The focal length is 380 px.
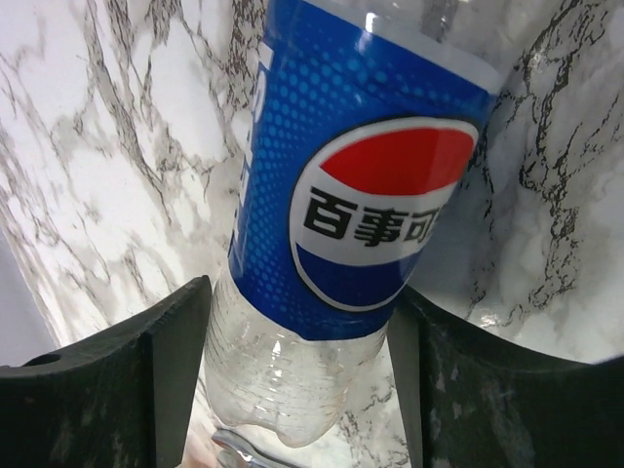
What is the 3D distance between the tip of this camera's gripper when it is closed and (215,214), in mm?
65

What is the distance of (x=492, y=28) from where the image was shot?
0.330 feet

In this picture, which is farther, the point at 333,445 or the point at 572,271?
the point at 333,445

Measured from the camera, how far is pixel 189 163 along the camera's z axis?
18.3cm

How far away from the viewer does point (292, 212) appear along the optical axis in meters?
0.092

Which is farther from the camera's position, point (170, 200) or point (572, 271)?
point (170, 200)

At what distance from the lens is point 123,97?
0.188 meters

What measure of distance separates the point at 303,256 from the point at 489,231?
0.214 feet

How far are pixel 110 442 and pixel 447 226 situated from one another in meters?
0.111

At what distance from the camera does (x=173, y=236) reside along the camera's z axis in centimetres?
21.5

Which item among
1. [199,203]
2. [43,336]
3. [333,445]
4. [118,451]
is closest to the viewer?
[118,451]

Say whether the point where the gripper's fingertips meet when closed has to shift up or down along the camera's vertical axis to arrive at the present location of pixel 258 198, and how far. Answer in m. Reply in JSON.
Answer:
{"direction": "up", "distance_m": 0.029}

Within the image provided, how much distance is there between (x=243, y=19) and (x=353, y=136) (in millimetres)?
90

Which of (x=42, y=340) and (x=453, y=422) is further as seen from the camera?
(x=42, y=340)

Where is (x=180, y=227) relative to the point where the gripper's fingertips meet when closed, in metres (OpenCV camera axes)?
(-0.067, -0.024, 0.059)

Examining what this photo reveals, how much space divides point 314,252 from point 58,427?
0.060 metres

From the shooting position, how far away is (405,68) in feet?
0.228

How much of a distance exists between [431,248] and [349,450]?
14.1cm

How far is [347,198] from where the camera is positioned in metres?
0.087

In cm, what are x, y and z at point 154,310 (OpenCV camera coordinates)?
(-4.6, 2.1, 11.0)

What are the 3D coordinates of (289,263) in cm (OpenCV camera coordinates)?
(-0.7, 0.7, 9.9)

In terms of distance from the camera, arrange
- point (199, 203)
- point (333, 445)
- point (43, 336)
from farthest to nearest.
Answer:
point (43, 336) > point (333, 445) > point (199, 203)

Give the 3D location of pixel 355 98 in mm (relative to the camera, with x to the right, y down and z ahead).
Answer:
(8, -27, 74)

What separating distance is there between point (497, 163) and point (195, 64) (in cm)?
12.3

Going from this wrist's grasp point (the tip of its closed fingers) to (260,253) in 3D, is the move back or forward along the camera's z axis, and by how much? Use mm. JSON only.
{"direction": "back", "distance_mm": 46}

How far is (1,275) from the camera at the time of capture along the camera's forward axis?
0.375 m

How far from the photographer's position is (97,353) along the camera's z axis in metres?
0.080
